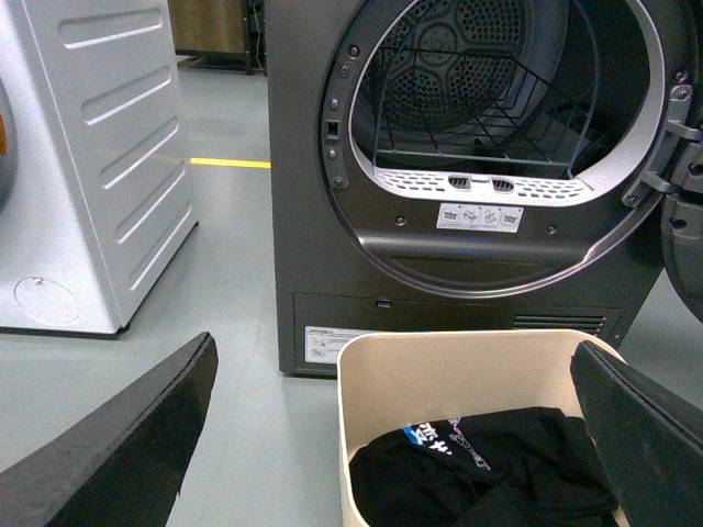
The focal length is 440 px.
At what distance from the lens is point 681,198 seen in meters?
0.552

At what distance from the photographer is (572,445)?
0.564 meters

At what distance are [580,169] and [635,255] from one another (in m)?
0.152

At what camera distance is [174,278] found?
1019mm

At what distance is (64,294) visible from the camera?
76.4 cm

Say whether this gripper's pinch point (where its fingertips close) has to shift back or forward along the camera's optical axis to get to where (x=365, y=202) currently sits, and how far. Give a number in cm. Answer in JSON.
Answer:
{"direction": "forward", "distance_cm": 48.9}

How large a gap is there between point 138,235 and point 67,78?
0.329 metres

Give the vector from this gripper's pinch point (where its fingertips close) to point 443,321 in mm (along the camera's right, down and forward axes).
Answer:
(135, 59, 583)

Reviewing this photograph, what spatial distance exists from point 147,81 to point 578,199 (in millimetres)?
829

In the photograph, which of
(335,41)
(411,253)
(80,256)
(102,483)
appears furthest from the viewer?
(80,256)

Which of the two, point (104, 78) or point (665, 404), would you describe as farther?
point (104, 78)

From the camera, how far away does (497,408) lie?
64.1 centimetres

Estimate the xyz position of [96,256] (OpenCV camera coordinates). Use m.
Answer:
(-0.432, -0.023, 0.739)

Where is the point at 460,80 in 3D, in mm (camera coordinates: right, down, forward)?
(241, -415, 956)

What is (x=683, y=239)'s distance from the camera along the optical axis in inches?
22.29

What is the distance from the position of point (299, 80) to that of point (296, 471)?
515 mm

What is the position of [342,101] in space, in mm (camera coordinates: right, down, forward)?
(-10, -196, 510)

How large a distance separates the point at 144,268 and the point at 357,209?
0.561 metres

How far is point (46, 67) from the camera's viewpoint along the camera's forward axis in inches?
23.33

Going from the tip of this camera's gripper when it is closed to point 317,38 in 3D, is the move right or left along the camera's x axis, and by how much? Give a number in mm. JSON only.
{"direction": "left", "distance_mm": 44}

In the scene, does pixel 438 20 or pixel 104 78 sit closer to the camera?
pixel 104 78

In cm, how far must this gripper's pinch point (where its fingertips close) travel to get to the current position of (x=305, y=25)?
45.7

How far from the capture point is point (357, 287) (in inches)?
25.40

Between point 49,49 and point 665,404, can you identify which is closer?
point 665,404

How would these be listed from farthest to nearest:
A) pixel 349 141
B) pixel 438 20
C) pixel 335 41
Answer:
pixel 438 20 > pixel 349 141 > pixel 335 41

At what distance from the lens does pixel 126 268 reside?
0.843 m

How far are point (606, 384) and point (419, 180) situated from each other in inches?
21.74
